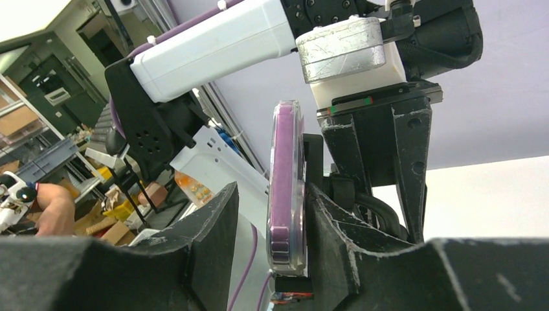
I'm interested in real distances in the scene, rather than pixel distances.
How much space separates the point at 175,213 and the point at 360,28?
2.639 meters

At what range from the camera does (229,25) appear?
0.824ft

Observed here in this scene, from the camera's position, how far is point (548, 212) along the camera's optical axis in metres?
0.405

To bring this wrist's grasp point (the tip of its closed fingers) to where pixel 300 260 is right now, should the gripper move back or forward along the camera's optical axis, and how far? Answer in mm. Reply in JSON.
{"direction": "back", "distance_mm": 33}

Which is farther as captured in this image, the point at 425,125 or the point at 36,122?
the point at 36,122

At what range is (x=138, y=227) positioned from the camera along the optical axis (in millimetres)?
2606

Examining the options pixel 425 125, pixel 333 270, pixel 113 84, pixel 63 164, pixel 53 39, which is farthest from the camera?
pixel 53 39

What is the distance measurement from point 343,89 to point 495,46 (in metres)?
0.439

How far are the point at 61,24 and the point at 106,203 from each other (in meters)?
3.113

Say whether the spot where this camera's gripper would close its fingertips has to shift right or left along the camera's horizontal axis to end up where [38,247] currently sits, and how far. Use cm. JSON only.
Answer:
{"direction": "left", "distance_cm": 2.7}

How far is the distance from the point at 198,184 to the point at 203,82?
1.716 ft

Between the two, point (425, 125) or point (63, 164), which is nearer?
point (425, 125)

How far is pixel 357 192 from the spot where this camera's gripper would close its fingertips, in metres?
0.078

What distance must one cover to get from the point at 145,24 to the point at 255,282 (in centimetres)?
60.9

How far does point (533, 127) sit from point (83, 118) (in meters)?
5.300

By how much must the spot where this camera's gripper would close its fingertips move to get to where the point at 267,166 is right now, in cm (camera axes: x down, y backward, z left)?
(1.1, -66.0, 1.6)

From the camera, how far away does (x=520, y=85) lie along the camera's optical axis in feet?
1.570

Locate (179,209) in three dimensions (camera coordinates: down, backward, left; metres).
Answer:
(0.487, -2.561, 0.856)

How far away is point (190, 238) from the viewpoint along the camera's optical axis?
7.5cm

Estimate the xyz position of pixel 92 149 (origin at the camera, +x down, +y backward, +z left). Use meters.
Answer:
(-0.019, -0.730, 0.473)

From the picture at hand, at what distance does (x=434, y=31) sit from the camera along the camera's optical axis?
21.9 centimetres

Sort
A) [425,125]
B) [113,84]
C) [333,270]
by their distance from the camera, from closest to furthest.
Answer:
[333,270] < [425,125] < [113,84]

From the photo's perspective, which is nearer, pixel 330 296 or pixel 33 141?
pixel 330 296

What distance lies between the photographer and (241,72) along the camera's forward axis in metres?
0.655

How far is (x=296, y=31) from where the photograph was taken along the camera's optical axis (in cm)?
23.8

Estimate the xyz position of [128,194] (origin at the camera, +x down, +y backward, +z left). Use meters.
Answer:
(0.337, -2.496, 1.295)

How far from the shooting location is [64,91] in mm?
4252
